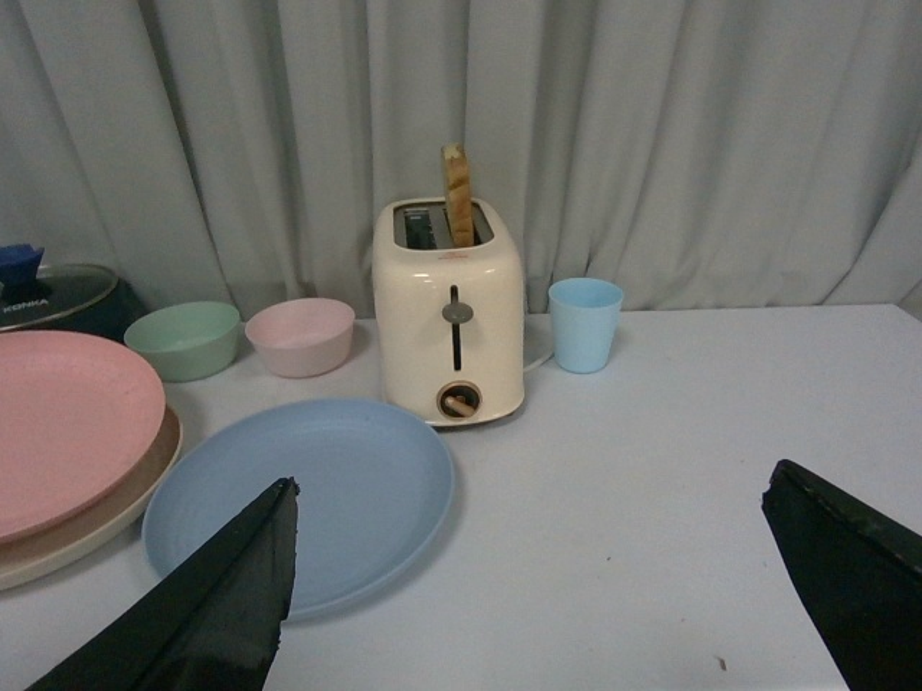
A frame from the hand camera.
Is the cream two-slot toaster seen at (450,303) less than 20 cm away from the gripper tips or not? no
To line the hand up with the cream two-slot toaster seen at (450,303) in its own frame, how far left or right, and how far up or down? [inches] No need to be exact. 1 left / 5 down
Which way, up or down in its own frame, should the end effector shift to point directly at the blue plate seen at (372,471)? down
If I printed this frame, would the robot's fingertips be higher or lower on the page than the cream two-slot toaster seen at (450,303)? lower
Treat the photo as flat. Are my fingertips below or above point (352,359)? below
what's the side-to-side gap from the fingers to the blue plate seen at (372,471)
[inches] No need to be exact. 3 left
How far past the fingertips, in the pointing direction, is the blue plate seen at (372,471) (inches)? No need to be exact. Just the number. 11
